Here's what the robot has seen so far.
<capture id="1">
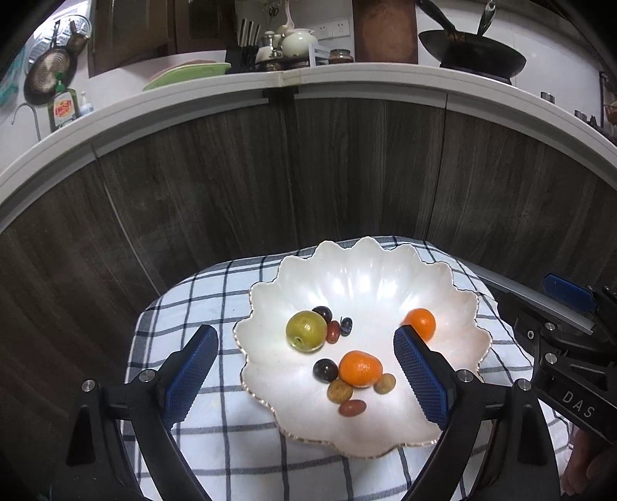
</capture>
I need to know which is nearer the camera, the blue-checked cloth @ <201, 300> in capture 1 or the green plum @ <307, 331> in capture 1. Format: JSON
{"estimate": "green plum"}
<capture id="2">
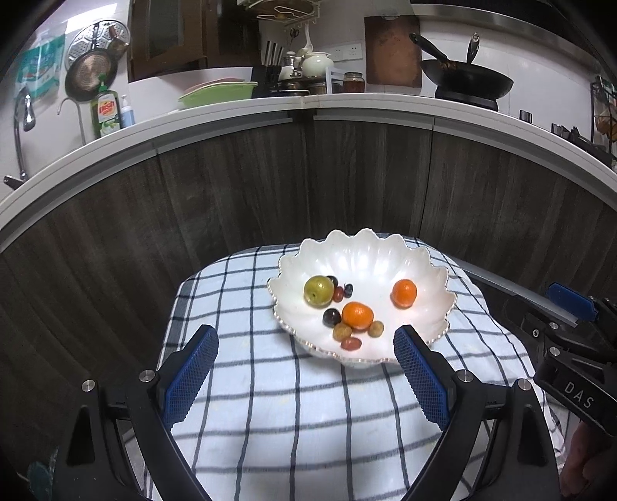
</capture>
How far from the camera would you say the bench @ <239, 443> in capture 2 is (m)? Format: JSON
{"estimate_m": 0.214}
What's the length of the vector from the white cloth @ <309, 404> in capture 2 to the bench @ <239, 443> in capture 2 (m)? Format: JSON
{"estimate_m": 0.102}
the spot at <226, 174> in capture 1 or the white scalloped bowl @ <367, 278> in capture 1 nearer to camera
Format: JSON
{"estimate": "white scalloped bowl @ <367, 278> in capture 1"}
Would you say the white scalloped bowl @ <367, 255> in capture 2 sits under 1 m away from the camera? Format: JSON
{"estimate": true}
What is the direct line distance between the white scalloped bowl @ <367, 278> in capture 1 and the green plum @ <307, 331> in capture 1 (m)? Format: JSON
{"estimate_m": 0.132}
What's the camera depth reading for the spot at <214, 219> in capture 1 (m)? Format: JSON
{"estimate_m": 0.485}
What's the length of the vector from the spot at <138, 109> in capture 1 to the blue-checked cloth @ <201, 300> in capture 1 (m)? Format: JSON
{"estimate_m": 0.334}
